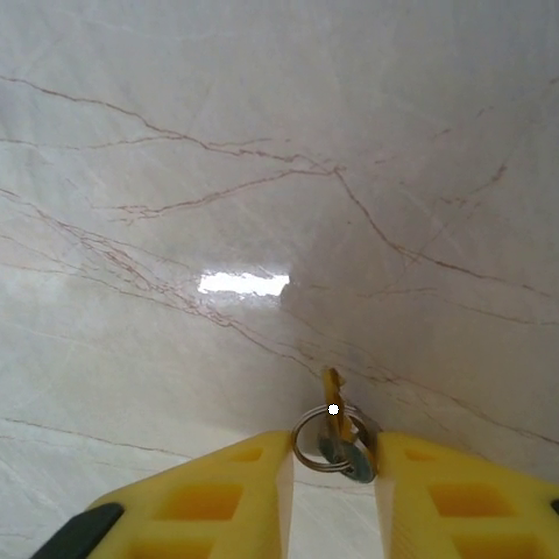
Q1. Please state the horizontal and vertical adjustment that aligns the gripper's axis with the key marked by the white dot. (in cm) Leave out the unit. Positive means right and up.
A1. [+0.0, +1.1]

